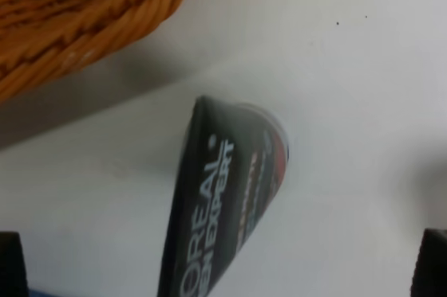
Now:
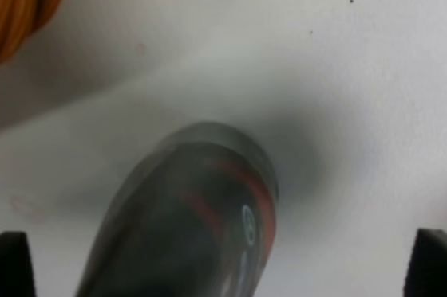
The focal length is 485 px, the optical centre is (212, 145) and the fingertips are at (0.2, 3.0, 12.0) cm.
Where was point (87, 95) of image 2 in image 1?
[161, 86]
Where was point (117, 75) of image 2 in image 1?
[183, 72]
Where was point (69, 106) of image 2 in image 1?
[148, 94]
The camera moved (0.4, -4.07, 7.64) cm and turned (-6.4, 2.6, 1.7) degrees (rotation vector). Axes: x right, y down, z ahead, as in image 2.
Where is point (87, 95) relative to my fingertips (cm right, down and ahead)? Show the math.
Match in image 1: (161, 86)
Lens distortion: small
Without the rotation = (161, 86) rotated by (6.4, -2.6, -1.7) degrees = (135, 31)
Parallax in y = 31 - 95 = -64 px
Pixels from centre = 31 - 145 = -114 px
Depth = (focal length · move down - pixels from centre · move ahead) / parallax = (485 · (-4.07) - (-114) · 7.64) / (-64) = (-1973.95 - (-870.96)) / (-64) = -1102.99 / (-64) = 17.2 cm
Right of the camera = (x - centre x) · depth / focal length = (87 - 212) · 17.2 / 485 = -4.4 cm
Down from the camera = (y - centre y) · depth / focal length = (95 - 145) · 17.2 / 485 = -1.8 cm
From the fingertips = (right, down, depth) - fingertips = (-4.4, -1.8, 17.2) - (0.2, 3.0, 12.0) = (-4.6, -4.8, 5.2) cm
Between the fingers? no
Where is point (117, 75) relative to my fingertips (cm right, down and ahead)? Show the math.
Match in image 1: (183, 72)
Lens distortion: small
Without the rotation = (183, 72) rotated by (6.4, -2.6, -1.7) degrees = (157, 16)
Parallax in y = 16 - 75 = -59 px
Pixels from centre = 16 - 145 = -129 px
Depth = (focal length · move down - pixels from centre · move ahead) / parallax = (485 · (-4.07) - (-129) · 7.64) / (-59) = (-1973.95 - (-985.56)) / (-59) = -988.39 / (-59) = 16.8 cm
Right of the camera = (x - centre x) · depth / focal length = (117 - 212) · 16.8 / 485 = -3.3 cm
Down from the camera = (y - centre y) · depth / focal length = (75 - 145) · 16.8 / 485 = -2.4 cm
From the fingertips = (right, down, depth) - fingertips = (-3.3, -2.4, 16.8) - (0.2, 3.0, 12.0) = (-3.5, -5.4, 4.8) cm
Between the fingers? no
